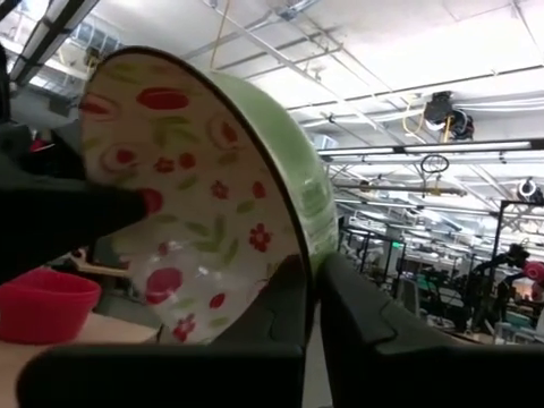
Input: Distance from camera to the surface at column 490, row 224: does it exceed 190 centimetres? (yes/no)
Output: yes
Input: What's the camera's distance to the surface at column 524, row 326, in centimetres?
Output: 230.1 centimetres
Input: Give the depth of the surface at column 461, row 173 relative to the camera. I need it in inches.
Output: 188.7 inches
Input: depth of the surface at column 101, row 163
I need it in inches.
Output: 6.2 inches
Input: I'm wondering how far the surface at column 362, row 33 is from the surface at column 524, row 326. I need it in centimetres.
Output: 264.1 centimetres
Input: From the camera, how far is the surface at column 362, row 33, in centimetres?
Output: 329.8 centimetres
